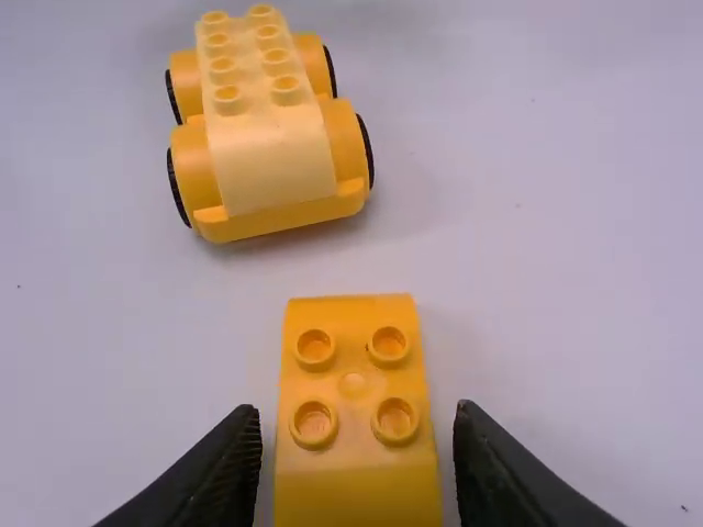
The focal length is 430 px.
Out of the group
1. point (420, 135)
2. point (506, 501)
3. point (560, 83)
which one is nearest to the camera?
point (506, 501)

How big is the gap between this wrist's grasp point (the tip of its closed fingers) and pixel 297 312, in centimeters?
2.9

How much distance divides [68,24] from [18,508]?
257mm

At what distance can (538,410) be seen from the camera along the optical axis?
4.26 inches

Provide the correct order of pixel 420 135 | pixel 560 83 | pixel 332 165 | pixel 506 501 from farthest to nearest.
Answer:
1. pixel 560 83
2. pixel 420 135
3. pixel 332 165
4. pixel 506 501

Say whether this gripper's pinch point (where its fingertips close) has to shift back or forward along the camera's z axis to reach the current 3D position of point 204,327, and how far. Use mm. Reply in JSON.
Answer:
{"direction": "forward", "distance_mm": 29}

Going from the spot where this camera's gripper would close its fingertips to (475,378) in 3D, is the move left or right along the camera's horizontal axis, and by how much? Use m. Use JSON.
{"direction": "right", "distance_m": 0.032}

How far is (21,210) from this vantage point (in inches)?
6.09

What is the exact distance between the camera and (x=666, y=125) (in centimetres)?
17.6

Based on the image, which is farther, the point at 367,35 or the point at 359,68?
the point at 367,35

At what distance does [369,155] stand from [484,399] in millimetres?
80

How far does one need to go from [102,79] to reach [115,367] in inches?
6.28

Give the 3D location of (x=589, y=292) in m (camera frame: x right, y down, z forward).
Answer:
(0.071, 0.007, 0.129)

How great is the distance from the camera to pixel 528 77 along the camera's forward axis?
20.0 cm

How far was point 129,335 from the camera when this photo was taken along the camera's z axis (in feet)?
0.404

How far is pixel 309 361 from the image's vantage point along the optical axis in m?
0.091

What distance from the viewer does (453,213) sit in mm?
149

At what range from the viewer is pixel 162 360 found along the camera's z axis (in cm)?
11.8

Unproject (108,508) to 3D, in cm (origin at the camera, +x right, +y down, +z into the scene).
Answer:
(-5.5, 5.5, 9.7)

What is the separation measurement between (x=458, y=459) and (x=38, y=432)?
0.103 meters

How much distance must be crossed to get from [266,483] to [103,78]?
0.206m

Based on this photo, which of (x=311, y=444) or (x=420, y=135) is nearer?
(x=311, y=444)

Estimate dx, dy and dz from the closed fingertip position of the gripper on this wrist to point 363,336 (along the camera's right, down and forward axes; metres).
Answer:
(0.002, -0.019, 0.004)

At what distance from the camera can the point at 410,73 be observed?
204 millimetres

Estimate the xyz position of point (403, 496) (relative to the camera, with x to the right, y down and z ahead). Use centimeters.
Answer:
(1.0, 4.3, 8.1)

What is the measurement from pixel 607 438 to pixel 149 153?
18.2 cm
